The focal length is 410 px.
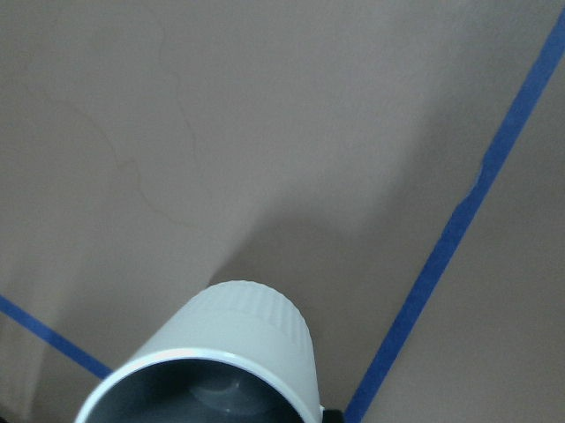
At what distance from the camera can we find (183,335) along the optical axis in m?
0.153

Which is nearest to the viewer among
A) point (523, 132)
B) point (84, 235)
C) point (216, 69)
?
point (523, 132)

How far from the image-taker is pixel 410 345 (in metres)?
0.213

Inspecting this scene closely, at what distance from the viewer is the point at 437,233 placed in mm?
206

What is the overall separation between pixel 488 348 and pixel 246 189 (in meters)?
0.149

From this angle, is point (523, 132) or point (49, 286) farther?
point (49, 286)

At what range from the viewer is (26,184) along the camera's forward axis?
0.249m

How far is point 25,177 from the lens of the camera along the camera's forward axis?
24.9 cm

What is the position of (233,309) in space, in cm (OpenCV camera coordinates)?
(-2.1, 4.2, 17.4)

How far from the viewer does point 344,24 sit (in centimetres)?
20.9

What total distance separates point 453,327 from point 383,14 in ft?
0.533

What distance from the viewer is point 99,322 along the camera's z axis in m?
0.246

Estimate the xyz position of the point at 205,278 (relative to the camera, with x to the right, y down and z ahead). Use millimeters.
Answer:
(-44, 38, 231)

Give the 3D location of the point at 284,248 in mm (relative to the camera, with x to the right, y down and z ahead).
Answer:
(1, 21, 222)

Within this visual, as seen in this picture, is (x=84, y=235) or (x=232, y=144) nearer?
(x=232, y=144)

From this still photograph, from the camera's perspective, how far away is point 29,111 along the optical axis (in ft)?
0.807

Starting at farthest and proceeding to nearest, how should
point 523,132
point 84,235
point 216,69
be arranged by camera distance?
point 84,235 → point 216,69 → point 523,132

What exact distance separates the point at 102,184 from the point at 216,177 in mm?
70

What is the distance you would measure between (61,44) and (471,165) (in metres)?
0.238

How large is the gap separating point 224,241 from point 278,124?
0.071 meters

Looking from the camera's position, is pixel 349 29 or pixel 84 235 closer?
pixel 349 29

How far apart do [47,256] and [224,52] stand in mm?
163

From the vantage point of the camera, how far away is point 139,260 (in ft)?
0.779
